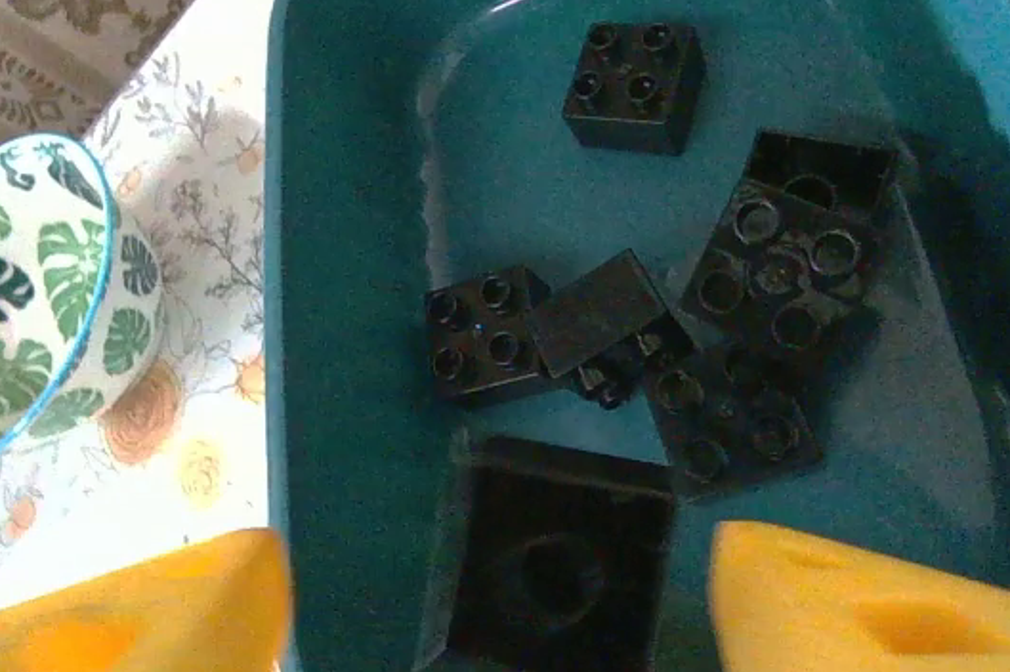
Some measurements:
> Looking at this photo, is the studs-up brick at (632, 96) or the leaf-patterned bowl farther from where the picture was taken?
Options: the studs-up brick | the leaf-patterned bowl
the leaf-patterned bowl
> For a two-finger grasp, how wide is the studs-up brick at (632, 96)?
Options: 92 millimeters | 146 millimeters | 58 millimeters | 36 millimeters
36 millimeters
